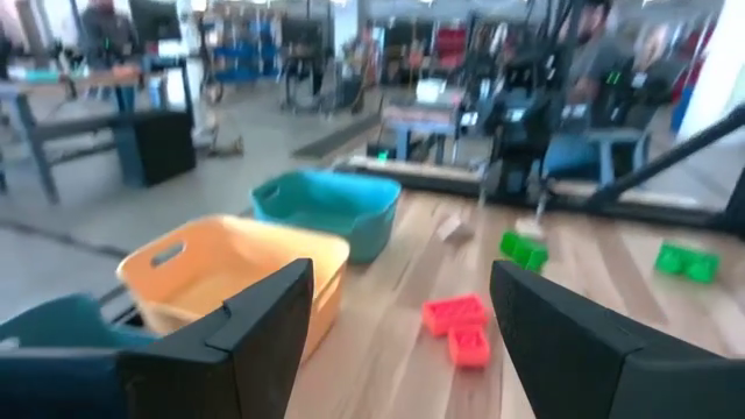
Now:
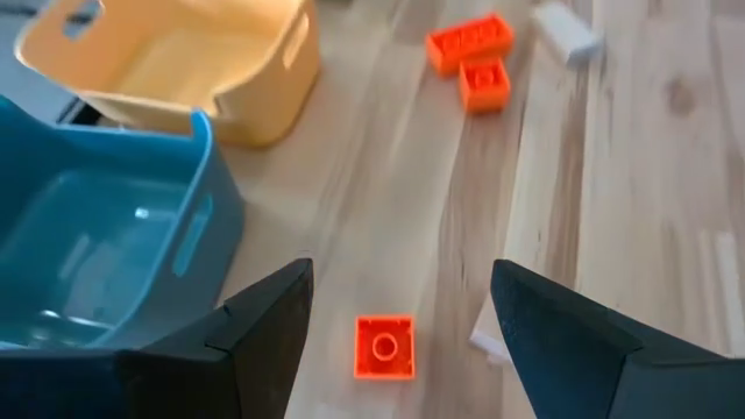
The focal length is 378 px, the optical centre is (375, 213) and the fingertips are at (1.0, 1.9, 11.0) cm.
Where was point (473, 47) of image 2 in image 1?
[458, 316]
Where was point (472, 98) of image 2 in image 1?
[459, 354]
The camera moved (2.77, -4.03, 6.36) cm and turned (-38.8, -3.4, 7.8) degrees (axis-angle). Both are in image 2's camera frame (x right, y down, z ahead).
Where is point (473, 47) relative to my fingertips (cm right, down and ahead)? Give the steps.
In image 1: (458, 316)
Lens distortion: small, but there's too little parallax to triangulate reliably
Estimated depth ~ 30.5 cm
Right of the camera = (x - centre x) * depth / focal length = (473 - 375) * 30.5 / 378 = 7.9 cm
Down from the camera = (y - centre y) * depth / focal length = (47 - 213) * 30.5 / 378 = -13.4 cm
Offset = (right, down, depth) - fingertips = (7.9, -13.4, 30.5) - (1.0, 1.9, 11.0) = (6.9, -15.3, 19.5) cm
Between the fingers? no
